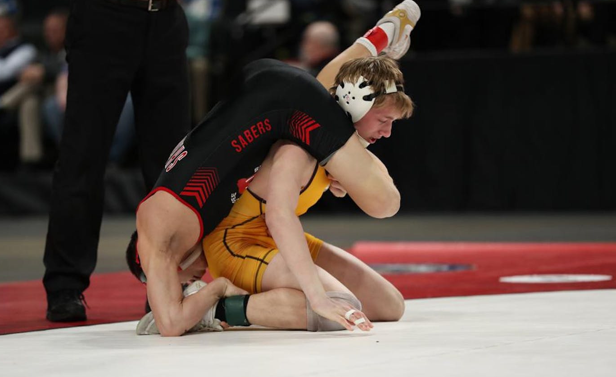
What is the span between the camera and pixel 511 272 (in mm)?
8632

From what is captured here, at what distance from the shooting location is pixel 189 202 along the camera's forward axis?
564 centimetres

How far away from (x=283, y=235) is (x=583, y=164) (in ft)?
34.7

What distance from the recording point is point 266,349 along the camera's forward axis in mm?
4883

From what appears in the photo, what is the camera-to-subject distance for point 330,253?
625 cm

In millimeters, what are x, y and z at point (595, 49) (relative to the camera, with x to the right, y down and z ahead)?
(2055, -993, 15656)

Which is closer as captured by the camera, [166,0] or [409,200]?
[166,0]

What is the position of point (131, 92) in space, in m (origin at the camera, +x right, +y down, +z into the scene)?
(-0.55, -0.30, 6.86)

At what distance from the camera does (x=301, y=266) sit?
17.5ft

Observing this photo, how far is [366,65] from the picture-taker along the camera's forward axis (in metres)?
5.68

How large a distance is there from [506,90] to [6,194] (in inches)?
173

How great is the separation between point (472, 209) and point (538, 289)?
30.2ft

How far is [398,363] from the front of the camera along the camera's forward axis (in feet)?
14.3

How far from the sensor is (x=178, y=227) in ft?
18.5

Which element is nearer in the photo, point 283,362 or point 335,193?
point 283,362

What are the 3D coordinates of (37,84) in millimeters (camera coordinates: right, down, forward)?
(-2084, -798, 16861)

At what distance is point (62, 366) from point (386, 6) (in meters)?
12.5

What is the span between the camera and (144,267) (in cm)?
561

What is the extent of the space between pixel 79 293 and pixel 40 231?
826cm

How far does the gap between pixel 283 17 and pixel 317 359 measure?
1383 cm

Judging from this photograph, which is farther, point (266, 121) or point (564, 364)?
point (266, 121)

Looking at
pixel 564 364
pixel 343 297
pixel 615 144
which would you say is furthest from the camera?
pixel 615 144

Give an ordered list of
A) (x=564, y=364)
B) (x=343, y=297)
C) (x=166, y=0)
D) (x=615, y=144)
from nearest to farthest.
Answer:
(x=564, y=364), (x=343, y=297), (x=166, y=0), (x=615, y=144)
